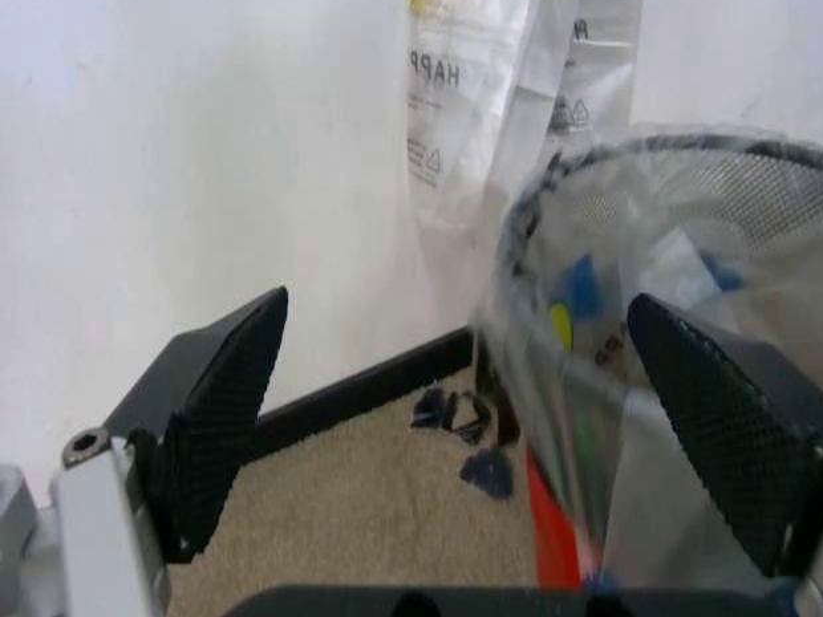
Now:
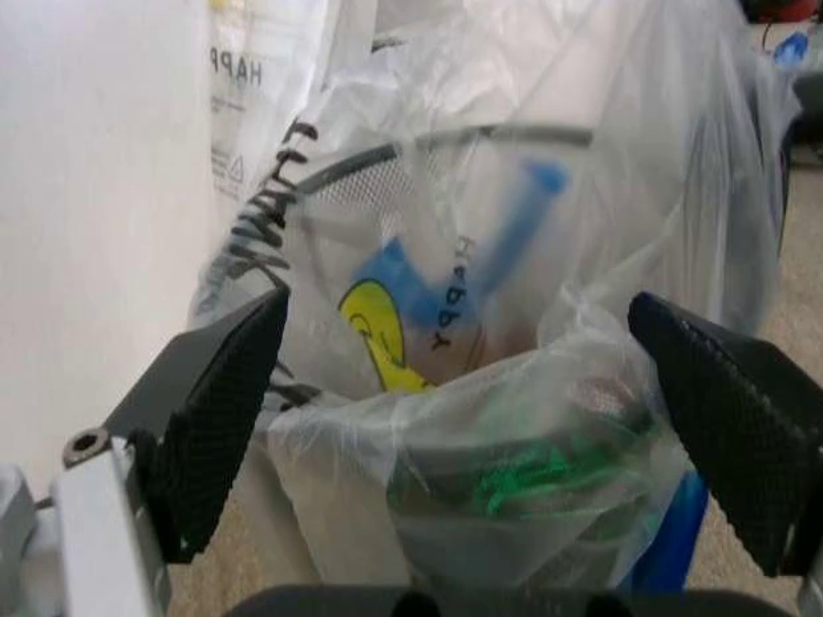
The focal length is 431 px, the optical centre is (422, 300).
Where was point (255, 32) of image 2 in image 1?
[454, 37]
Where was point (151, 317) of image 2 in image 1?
[351, 279]
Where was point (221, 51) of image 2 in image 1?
[420, 54]
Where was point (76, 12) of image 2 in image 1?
[310, 34]
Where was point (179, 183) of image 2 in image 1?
[377, 168]
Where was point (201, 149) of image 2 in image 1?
[396, 139]
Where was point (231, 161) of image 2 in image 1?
[428, 152]
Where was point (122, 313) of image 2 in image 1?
[330, 276]
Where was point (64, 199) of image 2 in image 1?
[295, 187]
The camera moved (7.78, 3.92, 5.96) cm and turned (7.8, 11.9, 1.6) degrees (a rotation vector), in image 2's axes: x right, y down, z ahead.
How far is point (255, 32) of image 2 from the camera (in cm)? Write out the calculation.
Same point in image 1: (454, 37)
Lens distortion: small, but non-square pixels can throw off triangulation
Estimated depth ≈ 34.7 cm
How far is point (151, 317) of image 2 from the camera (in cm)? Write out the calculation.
Same point in image 1: (351, 279)
Lens distortion: small
Corrected for the turn = (351, 279) rotated by (-7.8, -11.9, -1.6) degrees = (254, 342)
Disparity in x = 254 - 151 = 103 px
Pixels from centre = 254 - 422 = -168 px
Depth = (focal length * move right - pixels from centre * move ahead) / disparity = (431 * 7.78 - (-168) * 5.96) / 103 = (3353.18 - (-1001.28)) / 103 = 4354.46 / 103 = 42.3 cm
